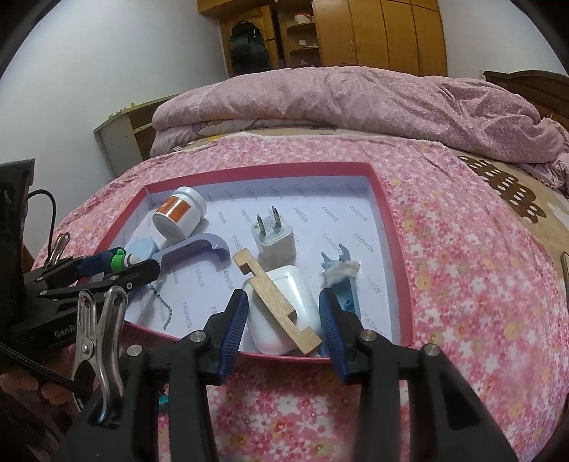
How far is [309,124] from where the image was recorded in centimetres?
58.3

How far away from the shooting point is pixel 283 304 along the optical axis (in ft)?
0.366

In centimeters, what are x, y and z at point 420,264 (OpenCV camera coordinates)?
(10.6, 2.0, 14.8)

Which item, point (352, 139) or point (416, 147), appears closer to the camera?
point (416, 147)

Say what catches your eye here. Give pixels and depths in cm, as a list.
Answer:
- white plug (274, 238): 14.9 cm
- white case (299, 295): 11.8 cm
- red-rimmed box (388, 220): 15.1 cm

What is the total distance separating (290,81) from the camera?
552mm

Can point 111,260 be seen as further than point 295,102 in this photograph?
No

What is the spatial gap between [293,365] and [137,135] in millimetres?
1523

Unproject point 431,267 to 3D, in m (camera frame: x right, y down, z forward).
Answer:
(0.114, 0.022, 0.142)

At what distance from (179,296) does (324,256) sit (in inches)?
4.68

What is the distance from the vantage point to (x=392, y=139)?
0.387m

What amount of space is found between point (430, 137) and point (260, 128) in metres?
0.496

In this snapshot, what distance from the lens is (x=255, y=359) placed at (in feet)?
0.398

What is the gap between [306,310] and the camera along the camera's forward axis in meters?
0.113

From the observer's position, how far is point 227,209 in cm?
22.4

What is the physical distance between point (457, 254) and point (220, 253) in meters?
0.198

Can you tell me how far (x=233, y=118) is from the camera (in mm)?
625

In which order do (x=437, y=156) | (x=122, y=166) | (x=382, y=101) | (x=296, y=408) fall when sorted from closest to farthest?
(x=296, y=408), (x=437, y=156), (x=382, y=101), (x=122, y=166)
